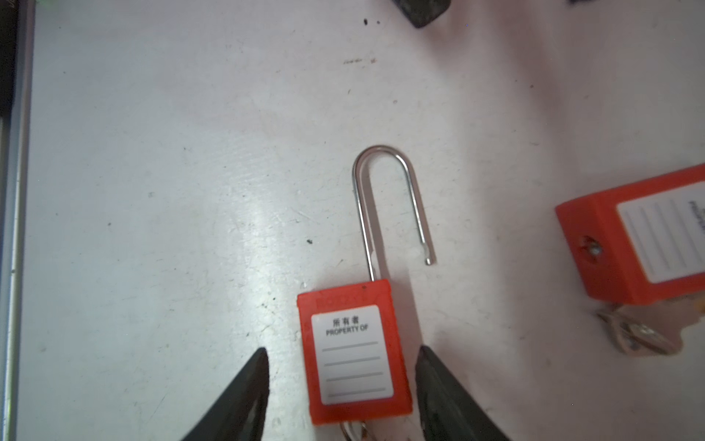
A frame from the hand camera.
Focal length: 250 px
Measured from the camera, is the point at [177, 58] farther than the point at [449, 111]? Yes or no?

yes

distance from camera to the point at [53, 111]? (Unit: m) A rough figure will do.

around 0.16 m

For the point at [529, 350] and the point at [233, 319], which is farther from the camera?

the point at [233, 319]

